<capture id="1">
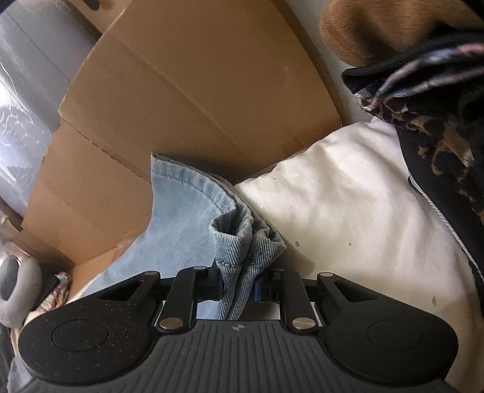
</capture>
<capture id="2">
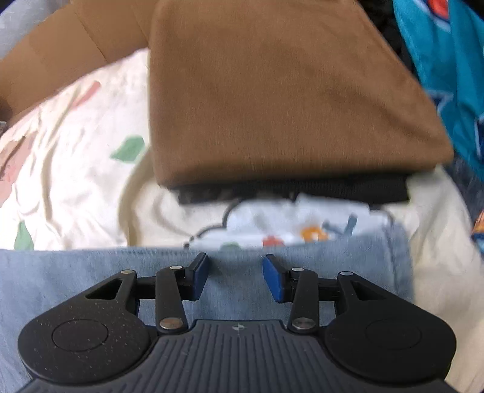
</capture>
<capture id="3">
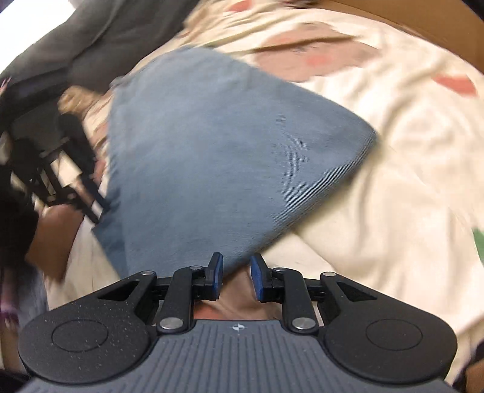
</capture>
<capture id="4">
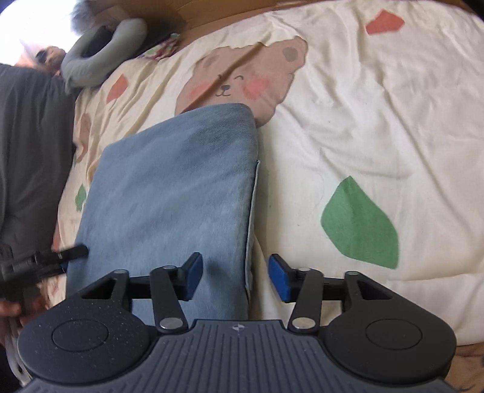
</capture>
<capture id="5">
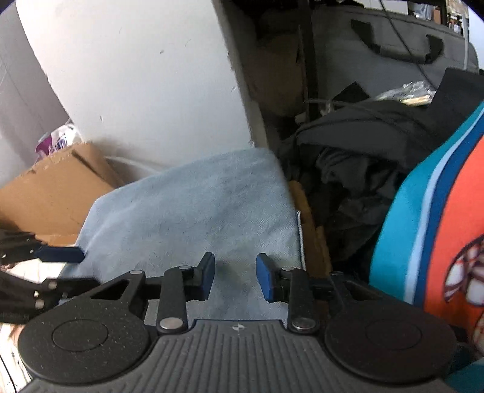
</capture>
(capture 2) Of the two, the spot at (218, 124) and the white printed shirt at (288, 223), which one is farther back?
Of the spot at (218, 124) and the white printed shirt at (288, 223), the more remote from the camera is the white printed shirt at (288, 223).
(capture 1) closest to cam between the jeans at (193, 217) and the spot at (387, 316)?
When the jeans at (193, 217) and the spot at (387, 316) are compared by distance to the camera, the closer is the spot at (387, 316).
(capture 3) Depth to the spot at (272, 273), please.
The depth of the spot at (272, 273) is 99 mm.
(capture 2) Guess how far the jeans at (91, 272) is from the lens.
The jeans at (91, 272) sits 154 mm from the camera.
